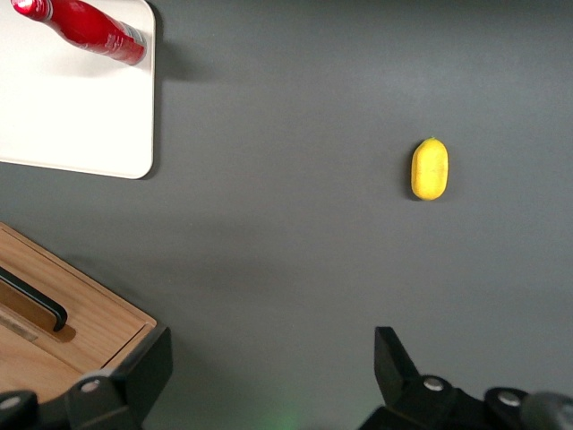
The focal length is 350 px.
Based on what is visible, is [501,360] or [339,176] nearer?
[339,176]

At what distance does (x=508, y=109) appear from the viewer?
485 mm

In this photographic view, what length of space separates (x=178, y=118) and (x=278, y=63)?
17.3 cm

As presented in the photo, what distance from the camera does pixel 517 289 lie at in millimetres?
544

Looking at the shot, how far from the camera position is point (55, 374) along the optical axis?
432 millimetres

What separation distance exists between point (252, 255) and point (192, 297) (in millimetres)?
133

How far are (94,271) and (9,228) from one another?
6.41 inches

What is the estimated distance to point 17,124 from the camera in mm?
549

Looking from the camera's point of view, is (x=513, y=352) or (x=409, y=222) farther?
(x=513, y=352)

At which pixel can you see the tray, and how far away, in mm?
(72, 107), 535 mm

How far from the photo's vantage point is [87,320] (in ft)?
1.718

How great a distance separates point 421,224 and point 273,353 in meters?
0.335

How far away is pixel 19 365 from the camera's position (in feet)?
1.382

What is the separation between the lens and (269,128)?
0.519 meters

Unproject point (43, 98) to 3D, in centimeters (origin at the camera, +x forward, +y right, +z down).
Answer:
(53.5, -38.7, -18.4)

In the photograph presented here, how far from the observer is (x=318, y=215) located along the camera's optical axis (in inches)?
21.39

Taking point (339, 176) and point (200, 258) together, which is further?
point (200, 258)

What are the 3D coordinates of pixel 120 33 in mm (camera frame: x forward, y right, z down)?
(444, -221, -236)
